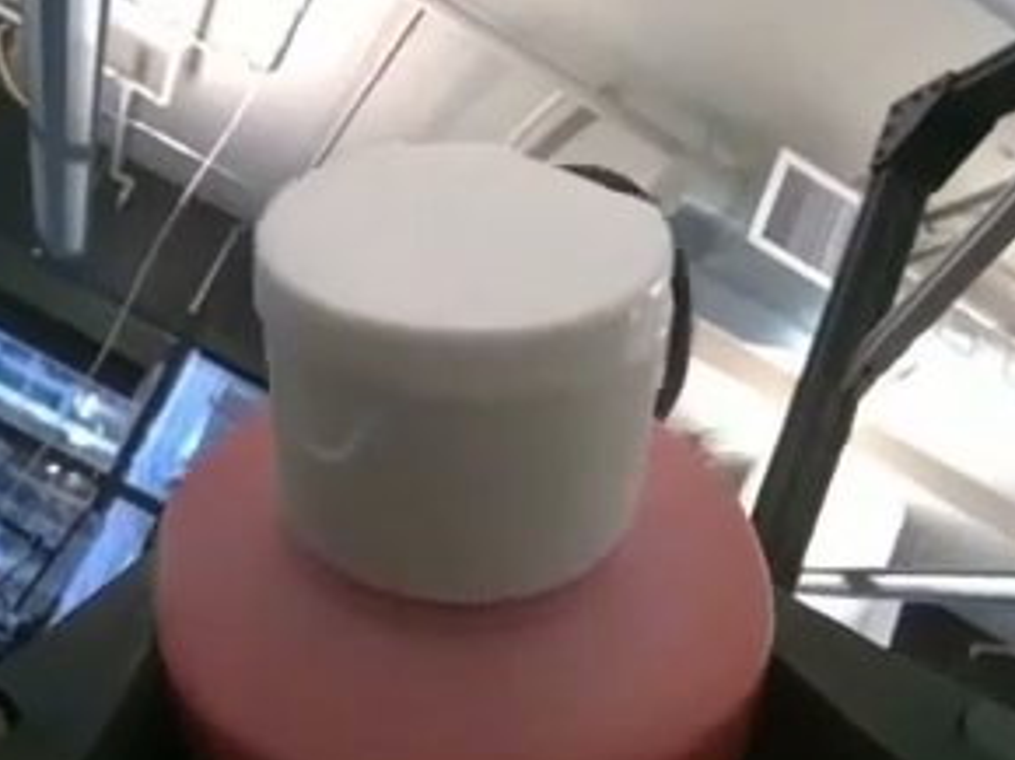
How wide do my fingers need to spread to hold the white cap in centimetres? about 2.4cm
